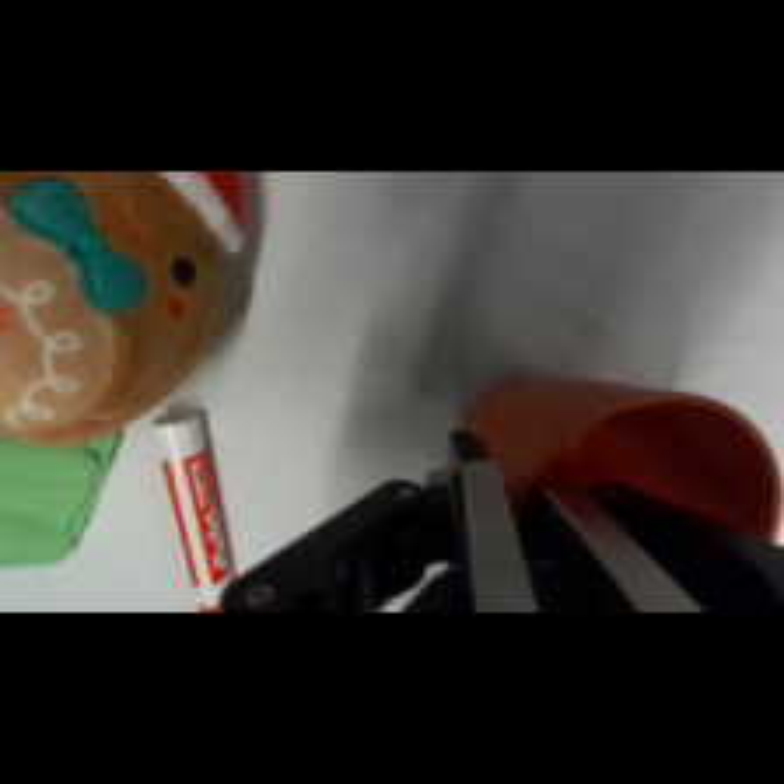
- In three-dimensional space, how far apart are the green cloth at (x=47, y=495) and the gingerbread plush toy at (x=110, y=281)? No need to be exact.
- 5 inches
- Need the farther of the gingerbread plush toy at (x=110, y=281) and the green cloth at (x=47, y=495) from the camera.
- the green cloth
